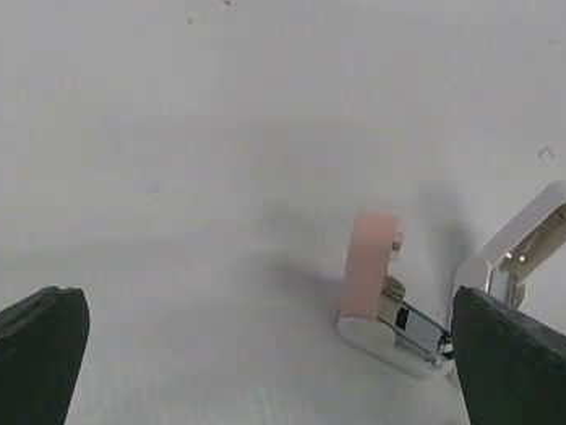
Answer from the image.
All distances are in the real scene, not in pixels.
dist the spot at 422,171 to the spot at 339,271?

About 89mm

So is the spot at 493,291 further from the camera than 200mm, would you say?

Yes

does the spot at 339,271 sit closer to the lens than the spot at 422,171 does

Yes

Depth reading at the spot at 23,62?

About 267mm

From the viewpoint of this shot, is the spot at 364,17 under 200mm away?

No

